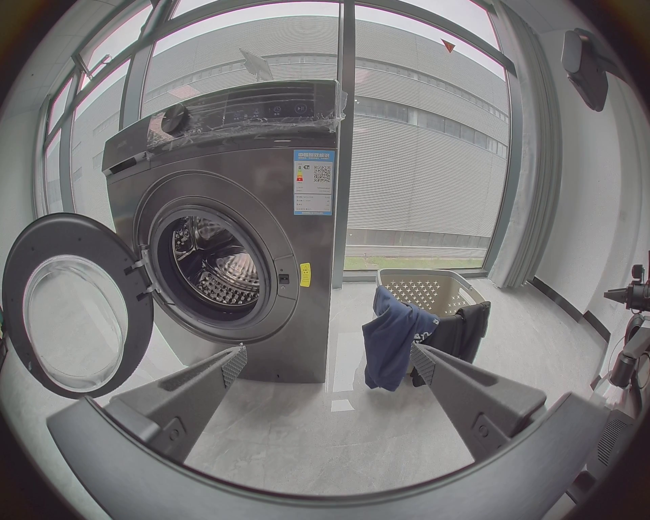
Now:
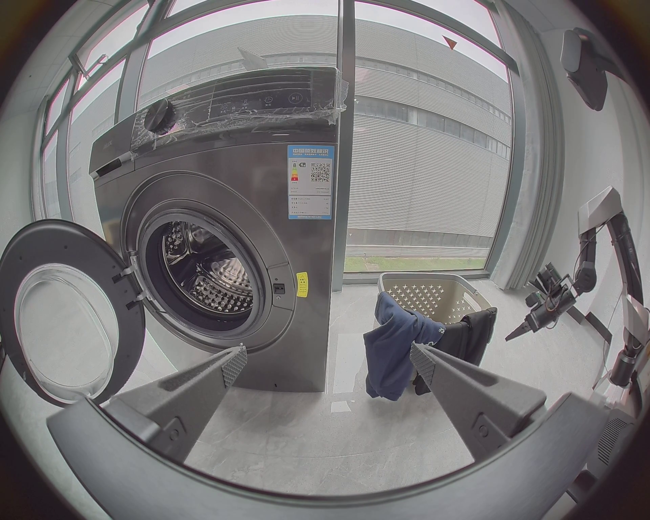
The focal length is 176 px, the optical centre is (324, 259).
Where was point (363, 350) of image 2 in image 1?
[362, 344]
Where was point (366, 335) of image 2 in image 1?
[364, 327]
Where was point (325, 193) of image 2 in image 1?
[327, 192]
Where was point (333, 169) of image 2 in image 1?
[334, 171]
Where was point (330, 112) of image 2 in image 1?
[331, 122]
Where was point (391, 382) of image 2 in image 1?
[389, 372]
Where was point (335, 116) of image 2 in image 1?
[335, 125]
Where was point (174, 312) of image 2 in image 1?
[183, 304]
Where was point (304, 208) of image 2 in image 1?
[308, 205]
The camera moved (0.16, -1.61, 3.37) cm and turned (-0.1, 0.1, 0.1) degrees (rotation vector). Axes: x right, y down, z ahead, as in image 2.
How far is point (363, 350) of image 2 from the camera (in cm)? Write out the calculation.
Same point in image 1: (362, 344)
Lens distortion: too large to triangulate
Depth ≈ 71.0 cm
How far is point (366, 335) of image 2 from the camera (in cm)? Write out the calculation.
Same point in image 1: (364, 327)
Lens distortion: small
With the camera's turn undone = (364, 327) rotated by (0.1, -0.1, -0.1) degrees = (364, 327)
Shift in y = 327 − 335 = -8 px, too small to triangulate
Depth ≈ 47.7 cm
